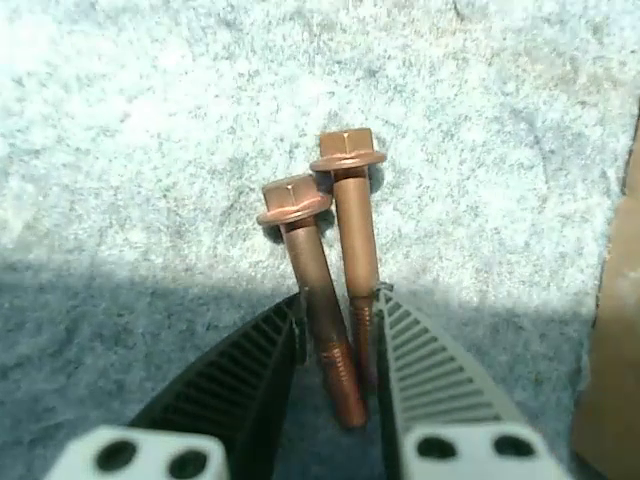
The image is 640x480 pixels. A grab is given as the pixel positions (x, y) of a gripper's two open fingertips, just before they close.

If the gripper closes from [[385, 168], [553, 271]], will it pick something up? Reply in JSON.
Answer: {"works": false, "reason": "misses"}

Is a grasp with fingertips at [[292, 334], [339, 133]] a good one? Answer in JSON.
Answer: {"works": false, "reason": "blocked"}

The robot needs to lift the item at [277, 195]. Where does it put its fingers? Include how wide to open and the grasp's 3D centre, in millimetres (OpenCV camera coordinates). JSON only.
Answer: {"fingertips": [[215, 240], [406, 238]], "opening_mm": 54, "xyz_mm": [-2, 0, 125]}

